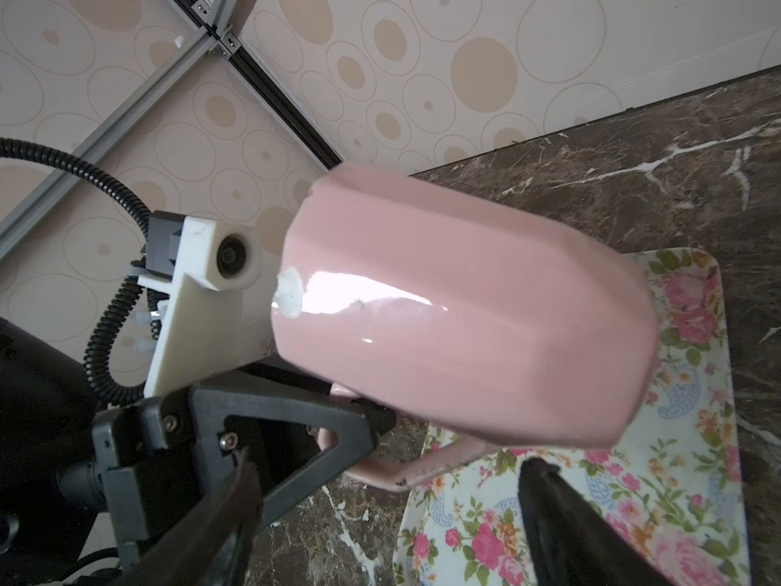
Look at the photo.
- What is the fingertip distance to the pink mug, in centimeters?
- 5.1 centimeters
- Tell me the gap between the fingertips and the floral tray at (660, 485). Report lengths in centimeters.
- 21.5 centimeters
